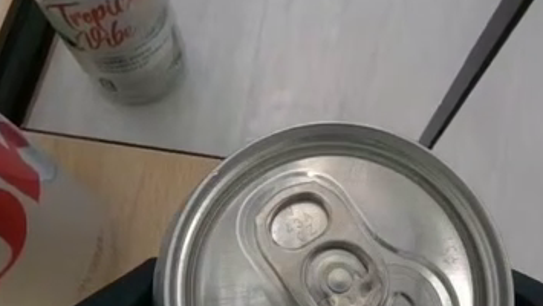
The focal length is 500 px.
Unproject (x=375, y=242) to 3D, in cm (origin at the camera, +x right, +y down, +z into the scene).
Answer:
(1.7, 1.5, 8.1)

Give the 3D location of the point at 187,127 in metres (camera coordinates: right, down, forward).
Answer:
(-0.047, -0.014, 0.278)

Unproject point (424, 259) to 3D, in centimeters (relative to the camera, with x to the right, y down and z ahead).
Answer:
(2.5, 1.8, 8.0)

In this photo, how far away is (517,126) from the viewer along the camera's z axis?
273mm

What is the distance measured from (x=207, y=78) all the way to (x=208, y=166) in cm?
9.6

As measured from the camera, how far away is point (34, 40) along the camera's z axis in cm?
30.0

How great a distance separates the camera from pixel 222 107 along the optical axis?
0.28 m

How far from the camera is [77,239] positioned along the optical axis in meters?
0.16

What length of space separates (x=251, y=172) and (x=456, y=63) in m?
0.24

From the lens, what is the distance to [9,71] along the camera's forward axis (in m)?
0.29

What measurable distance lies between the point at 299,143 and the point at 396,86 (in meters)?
0.21

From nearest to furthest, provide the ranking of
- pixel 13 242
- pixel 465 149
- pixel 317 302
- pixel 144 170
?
pixel 317 302 < pixel 13 242 < pixel 144 170 < pixel 465 149

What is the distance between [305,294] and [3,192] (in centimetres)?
8.5

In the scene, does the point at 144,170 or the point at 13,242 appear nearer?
the point at 13,242

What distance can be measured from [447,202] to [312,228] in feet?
0.08

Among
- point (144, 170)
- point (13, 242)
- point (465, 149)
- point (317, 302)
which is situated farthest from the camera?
point (465, 149)

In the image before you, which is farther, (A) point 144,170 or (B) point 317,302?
(A) point 144,170

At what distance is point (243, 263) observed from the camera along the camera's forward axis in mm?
80

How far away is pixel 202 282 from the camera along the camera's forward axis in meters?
0.08

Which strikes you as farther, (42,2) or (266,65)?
(266,65)

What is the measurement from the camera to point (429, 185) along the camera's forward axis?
0.279 ft

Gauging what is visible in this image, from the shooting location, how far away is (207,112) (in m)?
0.28
